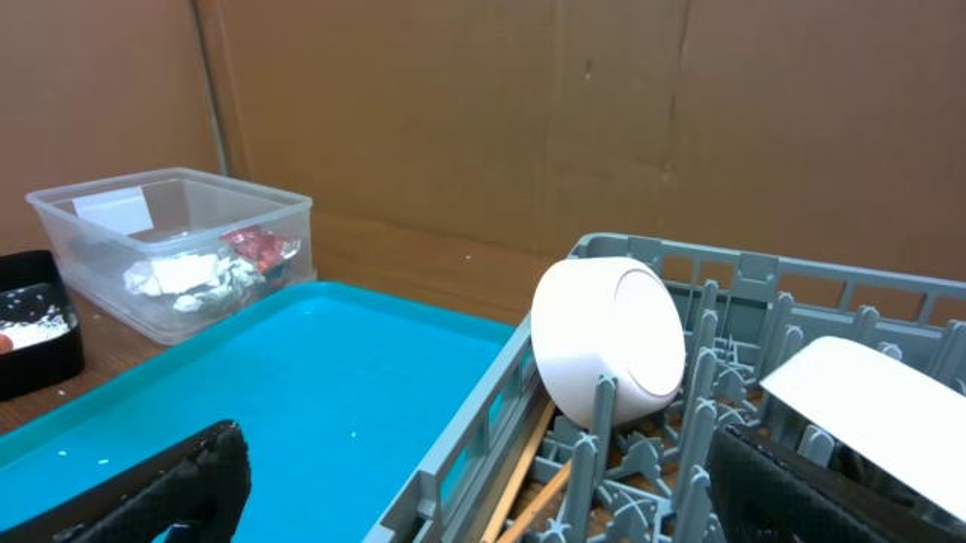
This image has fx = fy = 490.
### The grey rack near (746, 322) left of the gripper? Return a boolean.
False

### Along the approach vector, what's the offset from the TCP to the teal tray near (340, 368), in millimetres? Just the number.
287

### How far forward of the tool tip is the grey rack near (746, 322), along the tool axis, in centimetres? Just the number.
31.0

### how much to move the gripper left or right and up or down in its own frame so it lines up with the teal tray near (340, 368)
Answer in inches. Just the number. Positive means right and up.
[-4.9, -7.5]

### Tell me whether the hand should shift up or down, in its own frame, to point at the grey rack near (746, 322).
down

